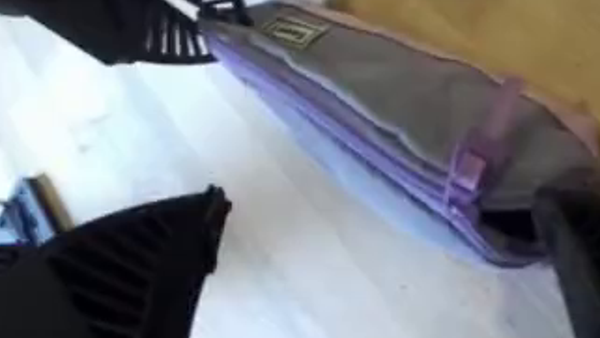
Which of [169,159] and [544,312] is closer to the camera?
[544,312]

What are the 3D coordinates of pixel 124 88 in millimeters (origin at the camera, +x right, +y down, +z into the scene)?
(-137, -64, 555)

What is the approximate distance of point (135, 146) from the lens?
53.9 centimetres

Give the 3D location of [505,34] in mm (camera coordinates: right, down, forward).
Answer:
(107, -70, 344)

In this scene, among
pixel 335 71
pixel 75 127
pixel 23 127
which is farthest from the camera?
pixel 23 127

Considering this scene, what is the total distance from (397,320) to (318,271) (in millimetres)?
61

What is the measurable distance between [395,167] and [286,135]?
0.172m

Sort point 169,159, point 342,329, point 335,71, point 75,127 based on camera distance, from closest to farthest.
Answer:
point 335,71, point 342,329, point 169,159, point 75,127

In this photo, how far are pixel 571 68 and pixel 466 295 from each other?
0.126 meters

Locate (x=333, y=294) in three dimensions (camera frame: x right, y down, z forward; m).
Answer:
(0.020, 0.073, 0.400)

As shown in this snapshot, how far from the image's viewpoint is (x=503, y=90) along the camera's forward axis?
285 mm

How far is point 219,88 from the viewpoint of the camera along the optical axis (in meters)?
0.482

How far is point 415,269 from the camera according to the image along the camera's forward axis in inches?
14.36

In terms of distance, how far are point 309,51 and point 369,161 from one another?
72 millimetres

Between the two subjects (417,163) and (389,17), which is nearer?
(417,163)

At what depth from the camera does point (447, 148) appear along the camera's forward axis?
264mm

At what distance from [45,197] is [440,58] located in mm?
415

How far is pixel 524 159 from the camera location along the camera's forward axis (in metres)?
0.264

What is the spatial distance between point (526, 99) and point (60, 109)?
447 mm

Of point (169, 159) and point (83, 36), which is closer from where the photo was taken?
point (83, 36)

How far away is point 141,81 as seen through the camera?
1.776ft

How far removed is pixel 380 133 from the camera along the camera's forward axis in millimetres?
278

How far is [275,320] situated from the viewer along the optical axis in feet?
1.403
